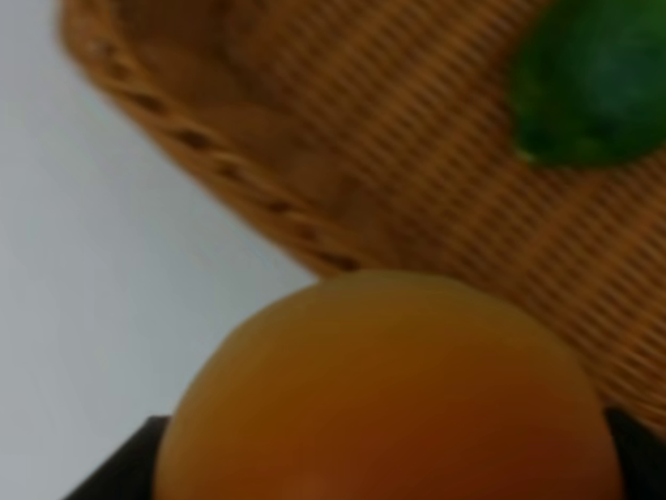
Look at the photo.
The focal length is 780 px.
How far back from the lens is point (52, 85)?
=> Close to 26 centimeters.
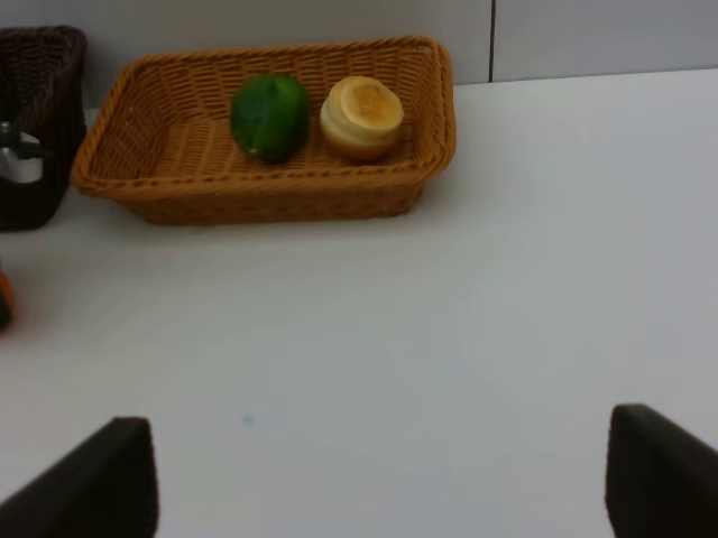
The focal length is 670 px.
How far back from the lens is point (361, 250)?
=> Close to 53 centimeters.
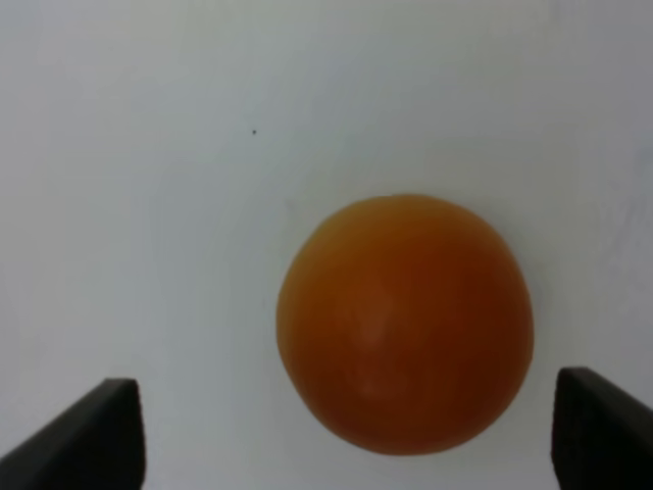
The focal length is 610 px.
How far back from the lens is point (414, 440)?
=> Close to 14 centimeters.
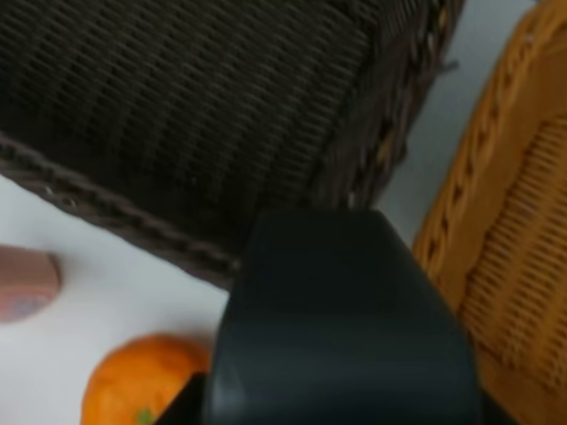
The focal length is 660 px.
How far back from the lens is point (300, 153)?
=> Close to 36 centimeters.
